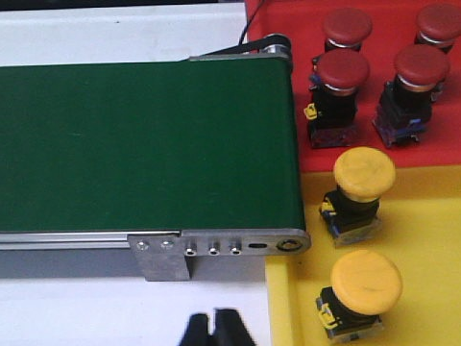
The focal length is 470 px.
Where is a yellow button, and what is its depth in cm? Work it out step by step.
Location: (365, 279)
Endpoints: (331, 282), (401, 282)
Size in pixels = 401 − 331 = 70 px
Physical size ≈ 3.8 cm
Distance = focal length × physical size / size in pixels = 470 × 3.8 / 70 = 25.5 cm
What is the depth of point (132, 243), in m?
0.30
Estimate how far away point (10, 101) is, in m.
0.36
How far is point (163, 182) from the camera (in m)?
0.31
